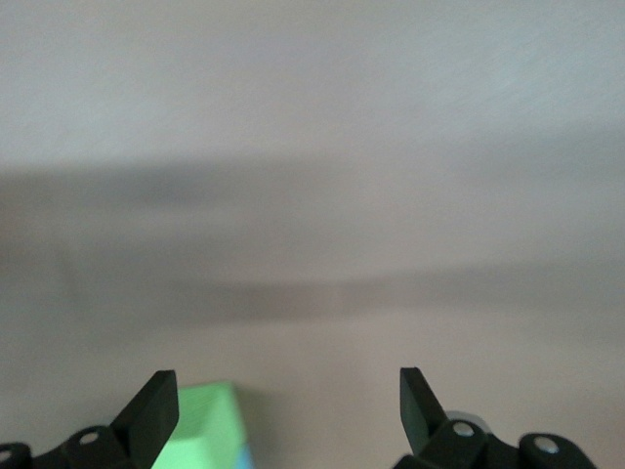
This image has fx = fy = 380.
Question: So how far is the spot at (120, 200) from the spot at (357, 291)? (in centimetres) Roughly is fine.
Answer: 18 cm

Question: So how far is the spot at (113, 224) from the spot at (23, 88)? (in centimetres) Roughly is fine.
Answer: 11 cm

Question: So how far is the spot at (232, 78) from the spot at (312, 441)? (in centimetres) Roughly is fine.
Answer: 29 cm

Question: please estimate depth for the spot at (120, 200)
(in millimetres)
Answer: 273 mm

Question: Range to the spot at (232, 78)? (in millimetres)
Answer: 244 mm

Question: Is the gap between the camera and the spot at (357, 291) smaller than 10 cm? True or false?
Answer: false

